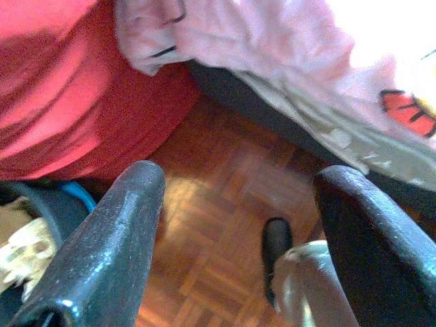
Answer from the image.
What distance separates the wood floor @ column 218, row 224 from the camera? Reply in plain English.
About 65.4 centimetres from the camera.
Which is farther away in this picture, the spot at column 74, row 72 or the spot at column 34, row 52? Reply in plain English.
My answer is the spot at column 74, row 72.
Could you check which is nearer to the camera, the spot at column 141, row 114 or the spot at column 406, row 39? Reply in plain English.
The spot at column 406, row 39 is closer to the camera.
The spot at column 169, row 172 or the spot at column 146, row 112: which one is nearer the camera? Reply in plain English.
That's the spot at column 146, row 112.
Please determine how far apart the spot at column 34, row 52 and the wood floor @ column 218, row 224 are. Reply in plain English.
approx 50.6 centimetres
